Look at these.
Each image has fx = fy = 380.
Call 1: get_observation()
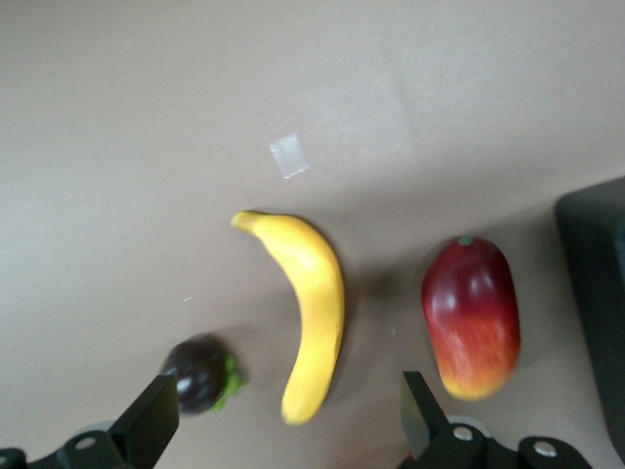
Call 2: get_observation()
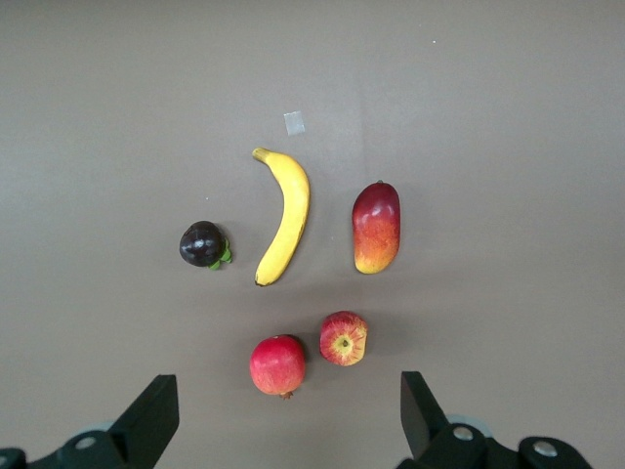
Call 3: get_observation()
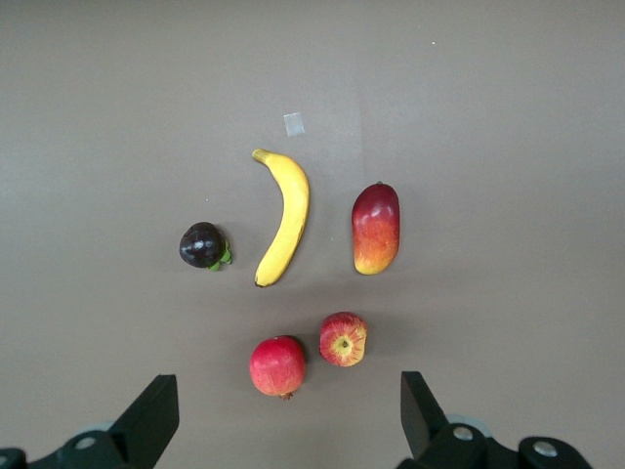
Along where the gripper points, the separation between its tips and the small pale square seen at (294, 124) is 377 millimeters.
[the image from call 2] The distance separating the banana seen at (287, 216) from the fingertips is 358 millimeters.
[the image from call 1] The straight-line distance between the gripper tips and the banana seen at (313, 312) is 127 millimeters.
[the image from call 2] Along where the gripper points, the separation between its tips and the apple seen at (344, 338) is 310 millimeters.
